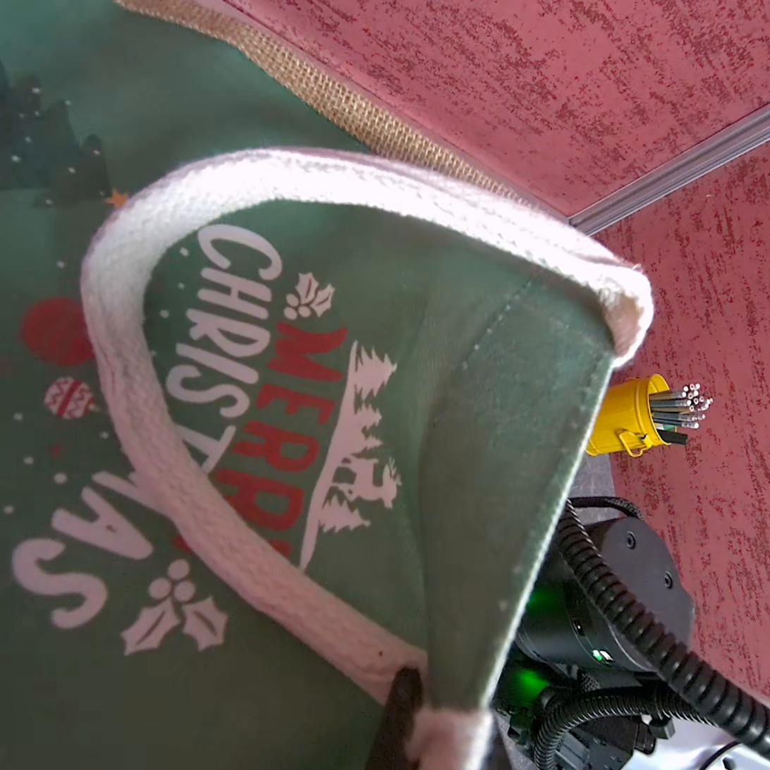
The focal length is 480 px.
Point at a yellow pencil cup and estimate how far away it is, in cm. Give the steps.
Location: (625, 433)
Opposite edges: (625, 450), (630, 380)
Apparent size = sqrt((630 - 625)^2 + (450 - 380)^2) = 70 px
Physical size ≈ 9.2 cm
Distance = focal length * physical size / apparent size = 480 * 9.2 / 70 = 63.1 cm
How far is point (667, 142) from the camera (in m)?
0.701
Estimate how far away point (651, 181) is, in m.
0.770
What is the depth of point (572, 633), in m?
0.200
